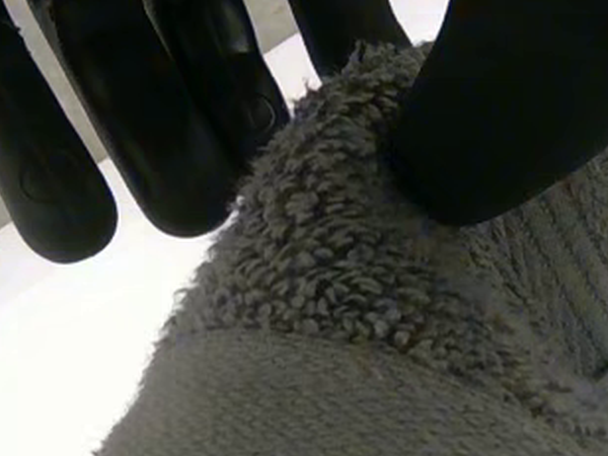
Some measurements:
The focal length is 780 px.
depth from camera for point x=54, y=352 approx. 38 cm
depth from camera for point x=10, y=249 approx. 56 cm
depth from camera for point x=103, y=380 approx. 33 cm
depth from camera for point x=20, y=421 approx. 34 cm
depth from camera for point x=180, y=251 approx. 40 cm
depth from camera for point x=154, y=269 approx. 40 cm
What's the depth to point x=32, y=383? approx. 36 cm
